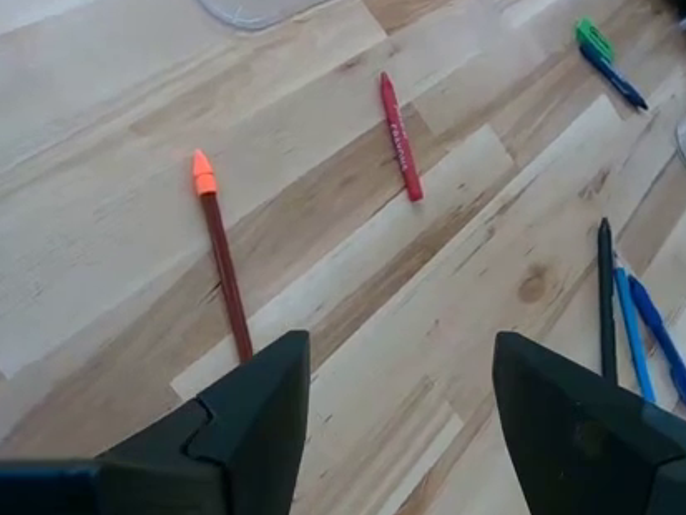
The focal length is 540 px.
Of the two, the crayon near (x=399, y=133) and the pencil near (x=221, y=253), which is closest to the camera? Reply in plain English. -> The pencil, by the look of it.
Judging from the image, how far is the crayon near (x=399, y=133) from the pencil near (x=221, y=253) in m? Reply in plain English. -> About 0.142 m, straight-line.
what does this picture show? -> it shows a robot-style gripper above a wooden surface with a crayon, a pencil and some pens lying on it.
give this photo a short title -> gripper over scattered writing tools
Depth ordering question: the spot at (x=505, y=45) in front of the spot at (x=20, y=314) relative to the camera? -> No
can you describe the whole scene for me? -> a dark two-fingered gripper reaches in from the bottom over a light wooden surface. a red crayon and a brown pencil with an orange eraser cap lie spread out in front of it. more pens and pencil-like sticks in blue and black are over on the right, with a bright green item near the top right.
